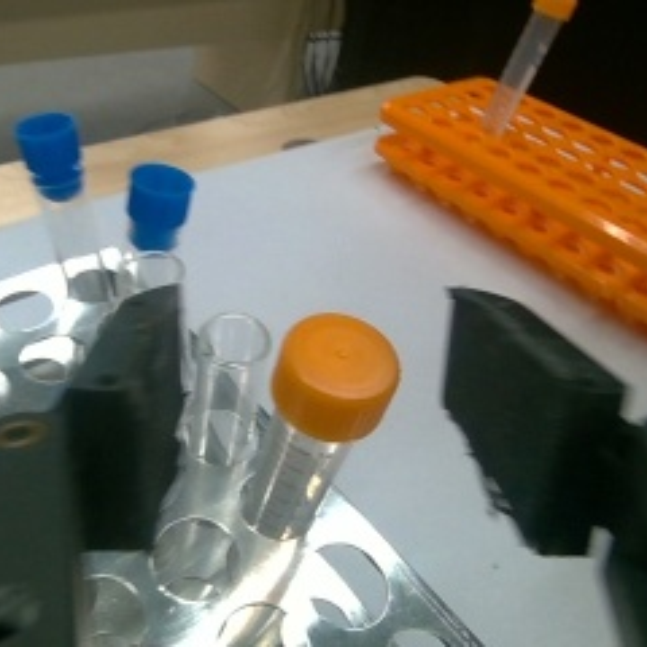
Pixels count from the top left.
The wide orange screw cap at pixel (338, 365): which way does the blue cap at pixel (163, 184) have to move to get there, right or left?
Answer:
Right
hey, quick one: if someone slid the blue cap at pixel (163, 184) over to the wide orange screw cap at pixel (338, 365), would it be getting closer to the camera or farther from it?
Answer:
Closer
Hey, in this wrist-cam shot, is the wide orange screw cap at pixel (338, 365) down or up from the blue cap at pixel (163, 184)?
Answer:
Down
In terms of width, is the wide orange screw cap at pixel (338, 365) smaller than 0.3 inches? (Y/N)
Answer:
N
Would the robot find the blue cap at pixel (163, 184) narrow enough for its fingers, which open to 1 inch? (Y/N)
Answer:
Y
